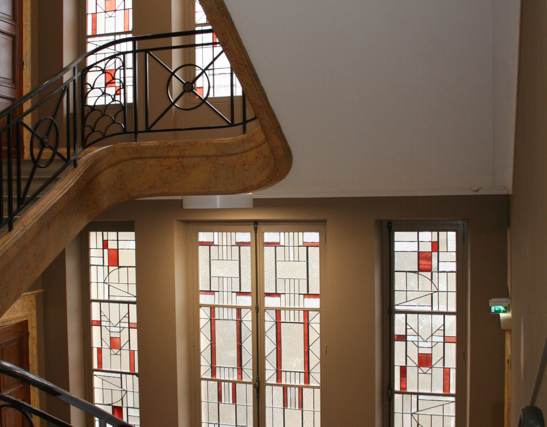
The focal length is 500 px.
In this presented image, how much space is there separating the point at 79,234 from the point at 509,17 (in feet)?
17.9

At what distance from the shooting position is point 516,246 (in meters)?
2.63

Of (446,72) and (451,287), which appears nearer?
(446,72)

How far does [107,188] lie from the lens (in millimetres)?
3768

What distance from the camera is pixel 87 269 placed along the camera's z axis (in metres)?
6.05

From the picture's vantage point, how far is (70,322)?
584cm

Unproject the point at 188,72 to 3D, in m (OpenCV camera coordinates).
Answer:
(-0.94, -1.54, 5.52)

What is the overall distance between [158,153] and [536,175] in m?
2.80

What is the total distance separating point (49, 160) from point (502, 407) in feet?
15.0

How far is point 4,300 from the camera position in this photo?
9.89 ft

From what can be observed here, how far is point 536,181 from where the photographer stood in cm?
136

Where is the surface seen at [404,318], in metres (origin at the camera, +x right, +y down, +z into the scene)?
(1.38, 1.11, 5.30)

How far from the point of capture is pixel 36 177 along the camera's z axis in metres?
3.87

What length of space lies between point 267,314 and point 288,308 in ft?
0.86

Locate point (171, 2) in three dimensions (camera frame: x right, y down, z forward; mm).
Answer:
(-1054, -2185, 5207)

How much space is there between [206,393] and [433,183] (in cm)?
389

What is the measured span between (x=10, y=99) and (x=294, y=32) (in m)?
4.53

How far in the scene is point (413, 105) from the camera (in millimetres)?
2107

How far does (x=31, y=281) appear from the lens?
3219 mm

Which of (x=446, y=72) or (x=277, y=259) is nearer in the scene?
(x=446, y=72)

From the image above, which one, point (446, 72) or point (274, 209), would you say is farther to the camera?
point (274, 209)
